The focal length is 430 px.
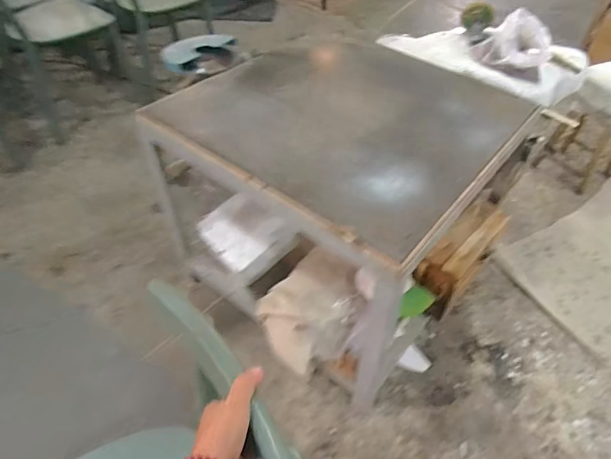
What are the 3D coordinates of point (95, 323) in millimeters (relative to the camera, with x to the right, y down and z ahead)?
(-702, 317, 1513)

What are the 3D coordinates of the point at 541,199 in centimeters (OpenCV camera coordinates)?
(120.1, -15.3, 212.1)

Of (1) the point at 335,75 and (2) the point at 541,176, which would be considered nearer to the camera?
(1) the point at 335,75

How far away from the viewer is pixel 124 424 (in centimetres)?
122.4

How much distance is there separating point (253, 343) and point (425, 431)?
60.1 cm

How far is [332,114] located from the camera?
44.33 inches

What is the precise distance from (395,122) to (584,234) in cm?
124.8

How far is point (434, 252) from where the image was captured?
1.234 m

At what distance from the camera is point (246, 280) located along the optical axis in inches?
56.82

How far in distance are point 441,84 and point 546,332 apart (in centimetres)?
97.4

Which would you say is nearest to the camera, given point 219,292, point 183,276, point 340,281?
point 340,281

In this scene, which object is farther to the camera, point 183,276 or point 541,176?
point 541,176

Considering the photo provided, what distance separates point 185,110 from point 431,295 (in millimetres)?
871

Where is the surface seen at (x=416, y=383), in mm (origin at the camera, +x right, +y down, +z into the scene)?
(364, 502, 1384)

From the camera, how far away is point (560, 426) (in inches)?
50.05

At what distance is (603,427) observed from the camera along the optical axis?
127.1 cm

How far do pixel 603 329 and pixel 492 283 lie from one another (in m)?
0.417

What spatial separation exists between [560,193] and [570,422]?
1.206 meters

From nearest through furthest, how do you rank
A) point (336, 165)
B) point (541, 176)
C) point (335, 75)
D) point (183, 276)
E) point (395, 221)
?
point (395, 221), point (336, 165), point (335, 75), point (183, 276), point (541, 176)

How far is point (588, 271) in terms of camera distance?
1658 millimetres

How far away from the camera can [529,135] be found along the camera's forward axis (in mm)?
1265

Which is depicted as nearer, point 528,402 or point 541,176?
point 528,402

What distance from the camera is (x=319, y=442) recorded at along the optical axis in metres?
1.247
